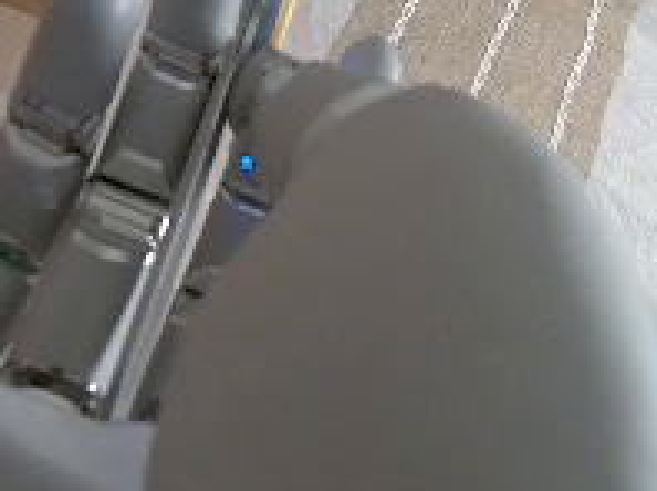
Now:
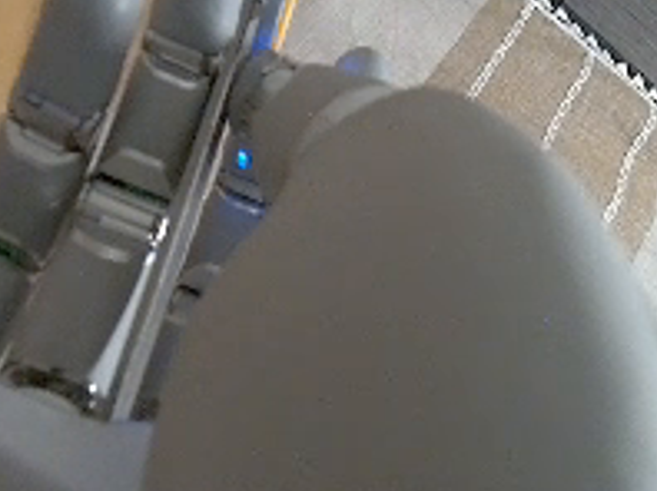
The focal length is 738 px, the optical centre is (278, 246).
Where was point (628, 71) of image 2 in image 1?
out of view
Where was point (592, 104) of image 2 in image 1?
out of view
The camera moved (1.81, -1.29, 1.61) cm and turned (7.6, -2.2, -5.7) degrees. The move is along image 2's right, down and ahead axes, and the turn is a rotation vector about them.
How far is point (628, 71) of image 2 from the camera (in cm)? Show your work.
Same point in image 1: out of view, so can't triangulate
Depth ≈ 108.7 cm
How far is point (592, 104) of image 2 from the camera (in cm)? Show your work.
Same point in image 1: out of view, so can't triangulate
Depth ≈ 101.8 cm
